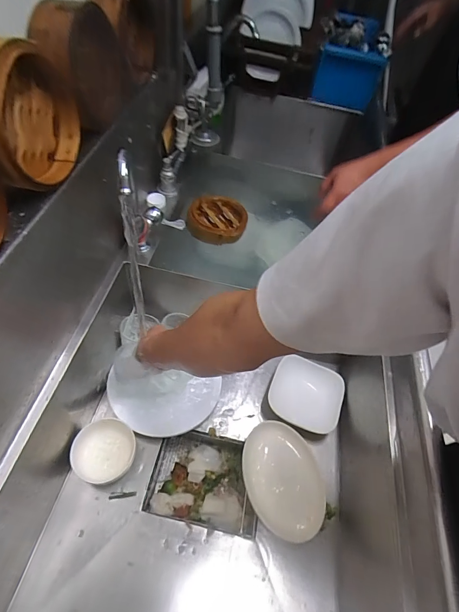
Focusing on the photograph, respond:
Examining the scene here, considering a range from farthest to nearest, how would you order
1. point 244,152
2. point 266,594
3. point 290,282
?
point 244,152 → point 266,594 → point 290,282

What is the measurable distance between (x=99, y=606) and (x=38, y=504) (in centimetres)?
18.3

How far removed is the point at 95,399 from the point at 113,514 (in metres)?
0.217

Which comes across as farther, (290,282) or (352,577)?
(352,577)

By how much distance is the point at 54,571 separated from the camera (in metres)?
0.542

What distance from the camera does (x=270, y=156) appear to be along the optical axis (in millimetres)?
1407

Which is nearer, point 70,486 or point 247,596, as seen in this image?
point 247,596

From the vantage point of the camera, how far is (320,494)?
62.1cm

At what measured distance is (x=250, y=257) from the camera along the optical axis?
2.621 feet

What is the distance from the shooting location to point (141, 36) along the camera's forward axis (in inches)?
23.20

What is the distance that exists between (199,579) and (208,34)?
992 millimetres

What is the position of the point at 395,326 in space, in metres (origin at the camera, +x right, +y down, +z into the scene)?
(0.114, 0.014, 0.230)

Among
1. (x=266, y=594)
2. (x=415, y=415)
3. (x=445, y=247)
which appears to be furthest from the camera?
(x=266, y=594)

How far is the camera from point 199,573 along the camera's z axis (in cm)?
55.6

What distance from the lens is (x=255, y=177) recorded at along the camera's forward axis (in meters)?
0.929

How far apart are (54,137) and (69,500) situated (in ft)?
1.919

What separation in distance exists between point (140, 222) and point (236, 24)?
698 mm

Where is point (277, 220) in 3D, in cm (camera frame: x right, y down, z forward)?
(12.6, -22.5, 88.2)

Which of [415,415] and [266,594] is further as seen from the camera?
[266,594]

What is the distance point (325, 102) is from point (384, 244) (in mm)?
1294

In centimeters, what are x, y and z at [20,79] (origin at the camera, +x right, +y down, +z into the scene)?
(-22.9, -24.7, 36.7)

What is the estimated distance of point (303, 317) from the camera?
0.251 metres

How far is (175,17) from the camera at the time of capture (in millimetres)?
611
